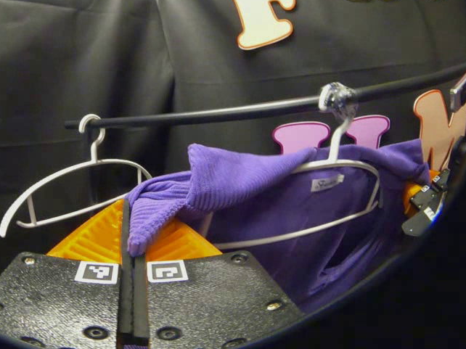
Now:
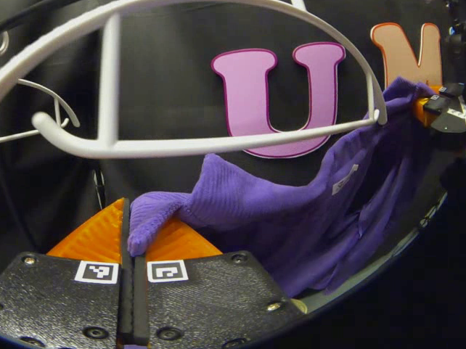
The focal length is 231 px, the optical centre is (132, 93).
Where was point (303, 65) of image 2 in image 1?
[351, 137]
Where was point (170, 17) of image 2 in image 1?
[238, 86]
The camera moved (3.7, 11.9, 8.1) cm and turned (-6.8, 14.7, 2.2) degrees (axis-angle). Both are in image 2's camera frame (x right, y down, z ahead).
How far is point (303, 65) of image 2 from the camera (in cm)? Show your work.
Match in image 1: (351, 137)
Lens distortion: too large to triangulate
Depth: about 41.3 cm
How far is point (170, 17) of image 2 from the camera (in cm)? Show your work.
Match in image 1: (238, 86)
Lens distortion: too large to triangulate
Depth: about 56.7 cm
